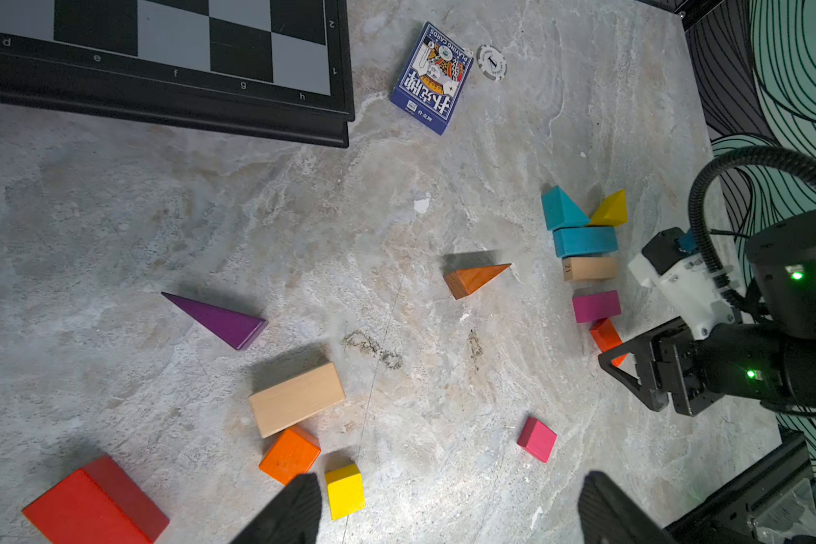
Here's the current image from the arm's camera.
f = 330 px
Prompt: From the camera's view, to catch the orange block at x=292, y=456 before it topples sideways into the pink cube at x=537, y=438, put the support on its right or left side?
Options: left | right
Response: right

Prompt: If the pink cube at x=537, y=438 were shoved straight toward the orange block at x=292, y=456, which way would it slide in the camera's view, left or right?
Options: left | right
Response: left

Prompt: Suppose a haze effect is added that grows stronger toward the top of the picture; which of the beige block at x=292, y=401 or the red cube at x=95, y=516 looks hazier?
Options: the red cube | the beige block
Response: the beige block

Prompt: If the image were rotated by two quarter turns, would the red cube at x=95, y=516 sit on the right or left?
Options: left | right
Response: right

